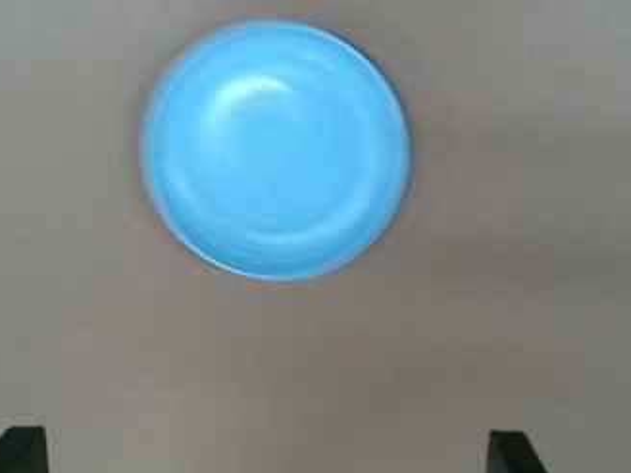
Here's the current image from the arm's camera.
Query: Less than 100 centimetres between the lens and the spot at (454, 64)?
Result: yes
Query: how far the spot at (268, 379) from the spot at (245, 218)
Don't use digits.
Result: fourteen centimetres
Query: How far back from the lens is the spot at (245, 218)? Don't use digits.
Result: sixty centimetres
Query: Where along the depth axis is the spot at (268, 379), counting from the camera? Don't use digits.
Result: sixty-five centimetres
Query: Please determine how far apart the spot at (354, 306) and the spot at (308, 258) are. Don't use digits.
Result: six centimetres
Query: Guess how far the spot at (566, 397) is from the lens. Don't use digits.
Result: sixty-six centimetres
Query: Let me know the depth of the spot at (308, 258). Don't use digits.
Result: sixty centimetres
